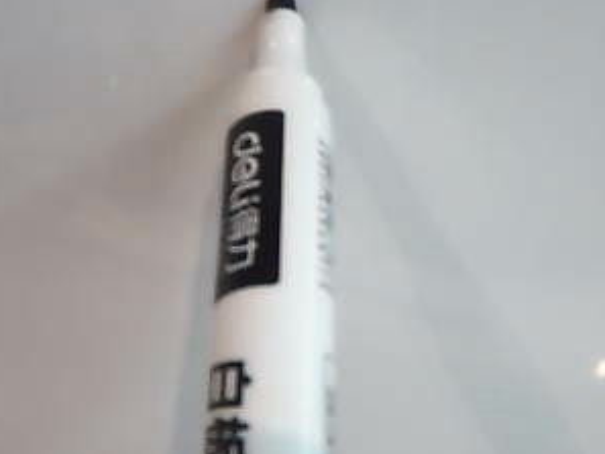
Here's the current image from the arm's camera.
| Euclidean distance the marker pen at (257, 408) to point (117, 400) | 91 mm. |
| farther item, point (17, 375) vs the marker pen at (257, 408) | Point (17, 375). |
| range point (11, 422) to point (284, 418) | 111 mm. |
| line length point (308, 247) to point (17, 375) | 97 mm. |
